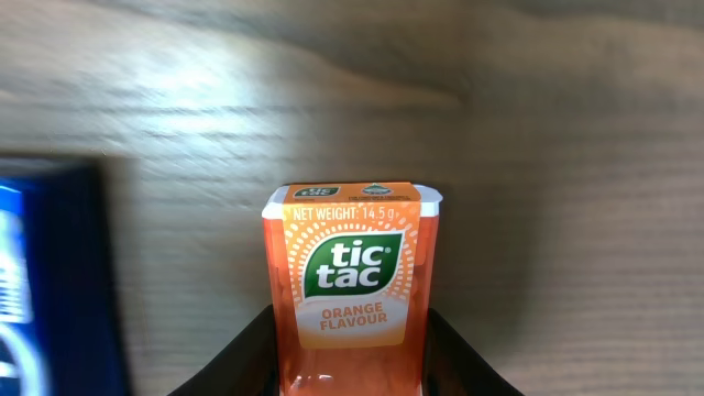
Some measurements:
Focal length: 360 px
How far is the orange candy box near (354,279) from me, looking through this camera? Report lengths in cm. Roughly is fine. Depth: 8 cm.
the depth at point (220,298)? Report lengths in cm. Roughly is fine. Maybe 10 cm.
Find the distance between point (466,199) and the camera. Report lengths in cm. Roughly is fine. That's 10 cm.
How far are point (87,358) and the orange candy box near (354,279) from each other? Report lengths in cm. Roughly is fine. Straight line: 8 cm.
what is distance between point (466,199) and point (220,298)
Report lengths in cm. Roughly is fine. About 7 cm apart.
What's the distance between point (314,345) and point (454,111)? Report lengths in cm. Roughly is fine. 7 cm
